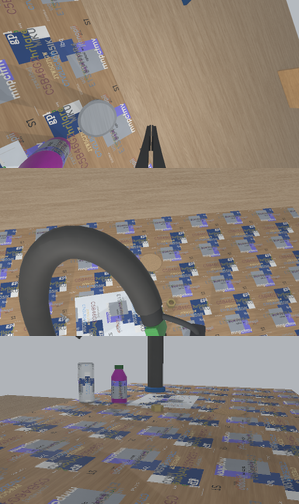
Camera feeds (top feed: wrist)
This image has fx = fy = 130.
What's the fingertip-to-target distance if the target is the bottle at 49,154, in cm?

17.7 centimetres

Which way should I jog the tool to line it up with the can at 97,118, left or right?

left

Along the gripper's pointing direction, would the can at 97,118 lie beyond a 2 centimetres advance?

yes

